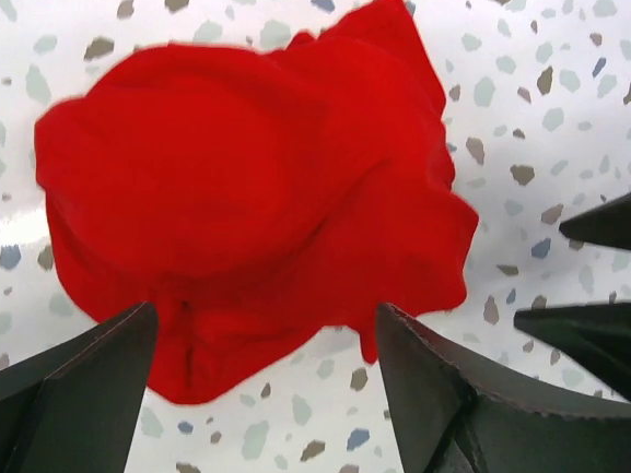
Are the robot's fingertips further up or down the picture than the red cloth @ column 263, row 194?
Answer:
down
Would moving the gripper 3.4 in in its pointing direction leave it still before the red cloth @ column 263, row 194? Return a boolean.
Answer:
false
